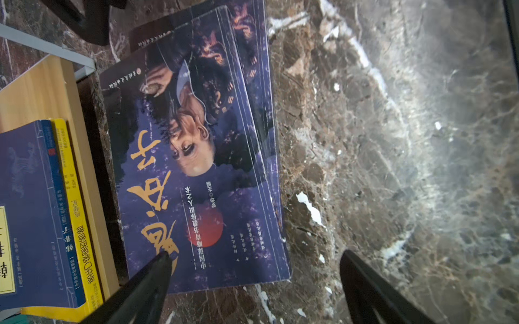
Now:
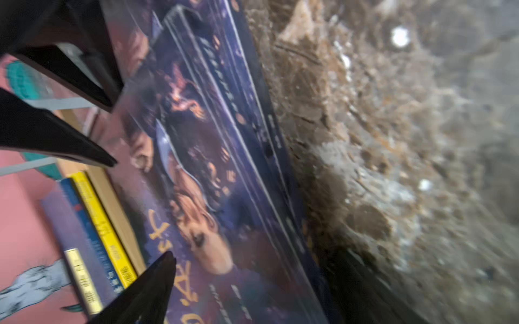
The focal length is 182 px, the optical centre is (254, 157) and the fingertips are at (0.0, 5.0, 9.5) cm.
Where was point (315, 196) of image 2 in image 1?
[288, 158]
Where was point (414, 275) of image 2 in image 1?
[331, 202]
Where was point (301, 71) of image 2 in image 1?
[294, 89]
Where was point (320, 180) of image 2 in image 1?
[293, 149]
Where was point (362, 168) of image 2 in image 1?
[315, 143]
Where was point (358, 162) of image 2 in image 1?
[313, 139]
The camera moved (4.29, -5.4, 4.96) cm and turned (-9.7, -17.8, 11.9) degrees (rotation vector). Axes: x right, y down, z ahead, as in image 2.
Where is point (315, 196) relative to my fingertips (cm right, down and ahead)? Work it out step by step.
Match in image 1: (288, 158)
Lens distortion: small
With the camera's turn undone = (288, 158) rotated by (9.7, 17.8, -11.9) degrees = (349, 111)
Parallax in y = 111 − 196 = -85 px
Pixels from centre = 111 − 157 = -46 px
Depth = (focal length × move down − pixels from centre × move ahead) / parallax = (182 × (-5.4) − (-46) × 4.96) / (-85) = (-982.8 − (-228.16)) / (-85) = -754.64 / (-85) = 8.9 cm
Right of the camera = (x − centre x) × depth / focal length = (315 − 254) × 8.9 / 182 = 3.0 cm
Down from the camera = (y − centre y) × depth / focal length = (196 − 157) × 8.9 / 182 = 1.9 cm
From the fingertips = (right, down, depth) − fingertips = (3.0, 1.9, 8.9) − (0.0, 5.0, 9.5) = (3.0, -3.1, -0.6) cm
If I closed now, would that point be between the fingertips? no
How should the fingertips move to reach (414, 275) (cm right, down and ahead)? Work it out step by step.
Match in image 1: (331, 202)
Lens distortion: small
With the camera's turn undone = (331, 202) rotated by (9.7, 17.8, -11.9) degrees = (414, 150)
Parallax in y = 150 − 275 = -125 px
Pixels from centre = 150 − 157 = -7 px
Depth = (focal length × move down − pixels from centre × move ahead) / parallax = (182 × (-5.4) − (-7) × 4.96) / (-125) = (-982.8 − (-34.72)) / (-125) = -948.08 / (-125) = 7.6 cm
Right of the camera ≈ 6.7 cm
Down from the camera ≈ 4.6 cm
From the fingertips = (right, down, depth) − fingertips = (6.7, 4.6, 7.6) − (0.0, 5.0, 9.5) = (6.7, -0.4, -1.9) cm
If I closed now, would that point be between the fingertips? no
